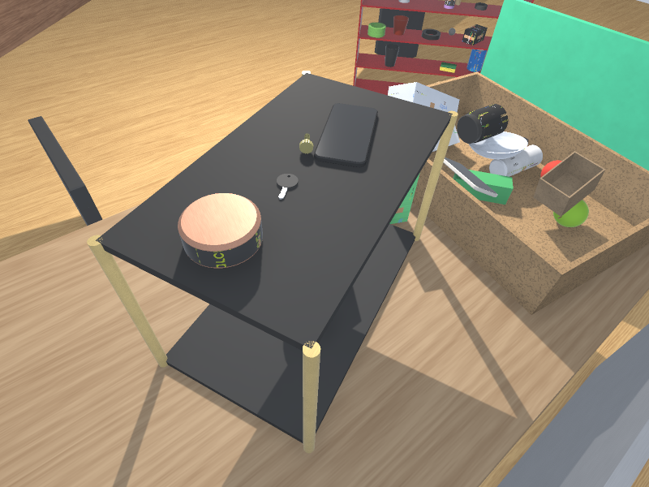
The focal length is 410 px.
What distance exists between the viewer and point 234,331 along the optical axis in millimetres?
684

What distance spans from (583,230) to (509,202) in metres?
0.162

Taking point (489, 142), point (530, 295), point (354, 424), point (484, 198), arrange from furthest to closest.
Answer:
point (489, 142) → point (484, 198) → point (530, 295) → point (354, 424)

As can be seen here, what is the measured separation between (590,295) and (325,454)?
58.1 cm

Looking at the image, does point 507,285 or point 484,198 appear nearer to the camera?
point 507,285

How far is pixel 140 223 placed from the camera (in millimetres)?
459

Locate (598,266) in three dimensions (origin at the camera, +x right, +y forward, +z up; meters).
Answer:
(0.512, 0.759, -0.043)

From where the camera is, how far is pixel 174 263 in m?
0.423

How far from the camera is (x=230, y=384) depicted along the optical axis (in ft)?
2.044

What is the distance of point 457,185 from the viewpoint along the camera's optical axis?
31.36 inches

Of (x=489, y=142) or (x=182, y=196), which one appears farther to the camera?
(x=489, y=142)

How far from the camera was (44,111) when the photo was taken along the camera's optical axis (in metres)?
2.337

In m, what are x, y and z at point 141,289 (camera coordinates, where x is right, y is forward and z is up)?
(-0.338, 0.749, -0.085)

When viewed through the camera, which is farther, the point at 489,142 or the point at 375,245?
the point at 489,142

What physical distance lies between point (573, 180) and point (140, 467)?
3.151 feet

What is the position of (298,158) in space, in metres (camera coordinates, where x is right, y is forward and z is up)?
(-0.035, 0.552, 0.115)

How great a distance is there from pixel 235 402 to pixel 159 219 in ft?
1.001

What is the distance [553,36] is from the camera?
1263mm

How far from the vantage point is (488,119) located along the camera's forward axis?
0.939 m

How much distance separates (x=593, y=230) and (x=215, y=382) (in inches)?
33.09

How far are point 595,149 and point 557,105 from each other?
51.3 cm

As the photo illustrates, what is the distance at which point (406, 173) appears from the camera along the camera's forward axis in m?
0.539

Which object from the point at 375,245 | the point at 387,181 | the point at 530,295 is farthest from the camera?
the point at 530,295
